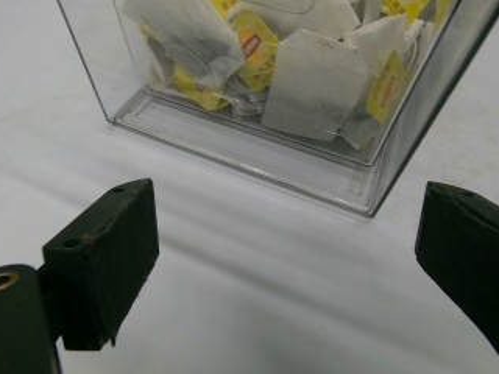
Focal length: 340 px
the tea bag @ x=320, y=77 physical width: 4cm.
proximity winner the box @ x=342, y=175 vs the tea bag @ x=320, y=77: The tea bag.
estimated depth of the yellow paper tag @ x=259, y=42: 15cm.
